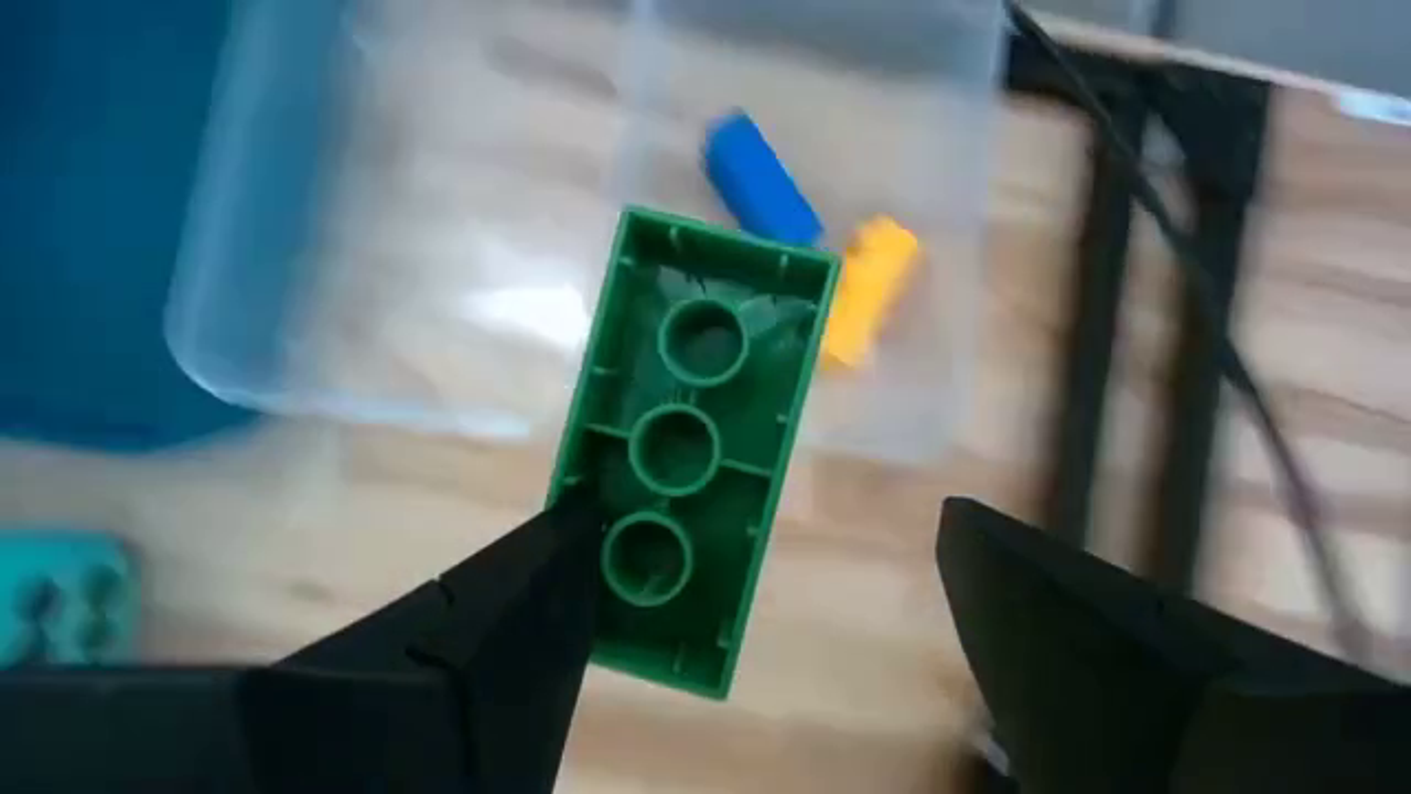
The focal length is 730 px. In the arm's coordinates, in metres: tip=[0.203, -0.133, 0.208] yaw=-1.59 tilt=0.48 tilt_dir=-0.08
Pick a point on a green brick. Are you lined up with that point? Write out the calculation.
Green brick: at (713, 378)
Spot straight below the gripper: (779, 522)
Offset right in the picture ≈ -0.010 m
Offset up in the picture ≈ 0.021 m
Picture right, in the arm's axes = (cos(yaw), sin(yaw)) = (cos(-1.59), sin(-1.59)) = (-0.019, -1.000)
Picture up, in the arm's axes = (-sin(yaw), cos(yaw)) = (1.000, -0.019)
Move = offset right × picture right + offset up × picture up = -0.010 × (-0.019, -1.000) + 0.021 × (1.000, -0.019) = (0.021, 0.010) m
Goal = tip + move = (0.203, -0.133) + (0.021, 0.010) = (0.224, -0.123) m
Distance to move = √(0.021² + 0.010²) = 0.023 m
Lined up (within 0.02 m)? 0.023 ≥ 0.02, so no
